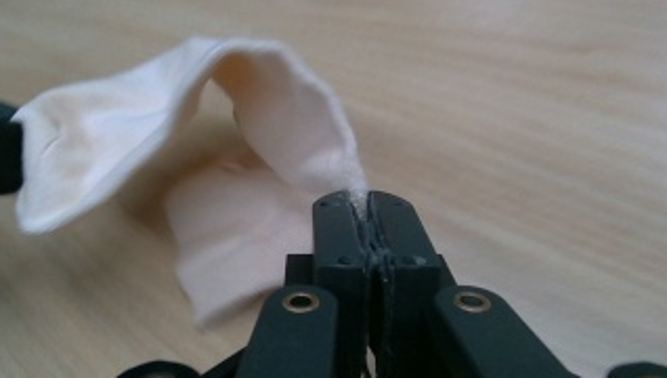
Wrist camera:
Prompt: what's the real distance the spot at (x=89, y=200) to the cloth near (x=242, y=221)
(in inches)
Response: About 2.2 inches

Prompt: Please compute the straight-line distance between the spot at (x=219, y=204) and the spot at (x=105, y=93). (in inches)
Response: About 2.1 inches

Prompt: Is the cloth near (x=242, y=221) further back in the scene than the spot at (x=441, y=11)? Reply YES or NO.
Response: NO

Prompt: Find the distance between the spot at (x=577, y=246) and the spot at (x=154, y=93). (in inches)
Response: About 4.9 inches

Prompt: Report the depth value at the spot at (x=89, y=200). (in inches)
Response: About 4.1 inches

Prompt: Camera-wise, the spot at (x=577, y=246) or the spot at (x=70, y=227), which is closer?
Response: The spot at (x=577, y=246)

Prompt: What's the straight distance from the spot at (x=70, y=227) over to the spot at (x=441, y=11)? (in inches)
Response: About 6.9 inches

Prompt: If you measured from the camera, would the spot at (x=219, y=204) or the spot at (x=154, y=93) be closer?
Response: The spot at (x=154, y=93)

